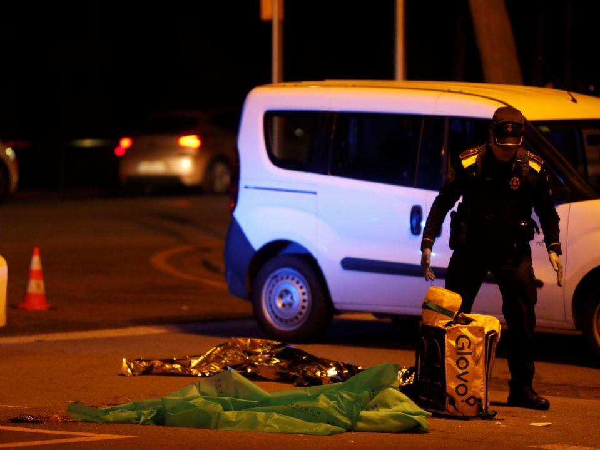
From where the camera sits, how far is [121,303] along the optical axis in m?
27.2

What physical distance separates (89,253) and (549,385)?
15.5 meters

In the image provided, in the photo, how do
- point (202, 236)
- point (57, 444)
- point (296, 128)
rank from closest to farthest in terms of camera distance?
point (57, 444), point (296, 128), point (202, 236)

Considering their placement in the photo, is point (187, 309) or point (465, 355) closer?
point (465, 355)

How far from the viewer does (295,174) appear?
73.1 feet

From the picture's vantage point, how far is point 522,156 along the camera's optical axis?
1658 centimetres

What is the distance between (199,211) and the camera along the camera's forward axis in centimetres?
4340

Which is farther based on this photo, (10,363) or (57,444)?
(10,363)

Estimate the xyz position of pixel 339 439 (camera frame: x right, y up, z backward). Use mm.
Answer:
(199, -1081, -14438)

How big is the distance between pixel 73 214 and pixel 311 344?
64.8ft

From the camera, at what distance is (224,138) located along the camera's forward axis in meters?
50.0

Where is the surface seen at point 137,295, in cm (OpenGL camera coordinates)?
(-161, -70, -2832)

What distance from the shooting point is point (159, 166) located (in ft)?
161

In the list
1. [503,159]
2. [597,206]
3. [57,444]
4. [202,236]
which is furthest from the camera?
[202,236]

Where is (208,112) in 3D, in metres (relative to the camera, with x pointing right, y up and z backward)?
(-1.65, 2.04, -51.68)

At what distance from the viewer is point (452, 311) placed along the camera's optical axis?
51.7 feet

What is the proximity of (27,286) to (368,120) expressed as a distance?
550 centimetres

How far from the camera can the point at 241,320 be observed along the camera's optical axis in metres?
25.8

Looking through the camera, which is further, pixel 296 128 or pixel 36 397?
pixel 296 128

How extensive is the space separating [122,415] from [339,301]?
6.78 metres

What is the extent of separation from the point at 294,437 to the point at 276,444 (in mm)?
438

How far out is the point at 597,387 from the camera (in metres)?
18.4

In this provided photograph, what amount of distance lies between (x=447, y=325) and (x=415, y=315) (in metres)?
5.39
